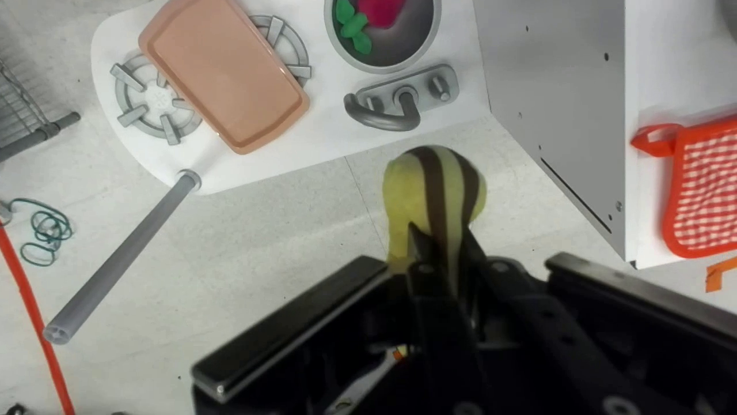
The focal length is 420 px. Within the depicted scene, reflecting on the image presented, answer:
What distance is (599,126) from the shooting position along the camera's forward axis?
0.309 meters

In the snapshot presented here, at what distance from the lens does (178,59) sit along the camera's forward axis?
611 millimetres

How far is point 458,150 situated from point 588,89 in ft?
2.826

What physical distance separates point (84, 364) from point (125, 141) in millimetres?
1415

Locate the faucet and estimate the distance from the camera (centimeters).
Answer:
(407,104), 59.8 centimeters

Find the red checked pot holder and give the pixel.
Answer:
[710,191]

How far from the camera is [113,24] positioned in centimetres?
61.7

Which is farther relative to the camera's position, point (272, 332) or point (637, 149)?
point (637, 149)

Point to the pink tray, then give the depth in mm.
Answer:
[227, 78], 622 mm

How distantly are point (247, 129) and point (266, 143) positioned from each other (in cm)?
3.6

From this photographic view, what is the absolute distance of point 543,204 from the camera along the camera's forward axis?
1.238 metres

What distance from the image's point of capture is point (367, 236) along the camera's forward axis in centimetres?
133.6

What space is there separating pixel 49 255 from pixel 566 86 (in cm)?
164.5

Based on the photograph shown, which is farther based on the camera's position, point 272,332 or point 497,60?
point 497,60

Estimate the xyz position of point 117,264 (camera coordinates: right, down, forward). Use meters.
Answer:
(-0.303, 0.069, 0.512)

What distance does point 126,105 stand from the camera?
66.5 cm

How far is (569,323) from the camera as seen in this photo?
9.4 centimetres

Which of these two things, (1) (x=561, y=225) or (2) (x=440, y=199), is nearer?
(2) (x=440, y=199)

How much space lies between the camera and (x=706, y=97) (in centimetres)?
26.6

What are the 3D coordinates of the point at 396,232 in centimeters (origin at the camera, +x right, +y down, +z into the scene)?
(1.1, 1.0, 16.4)
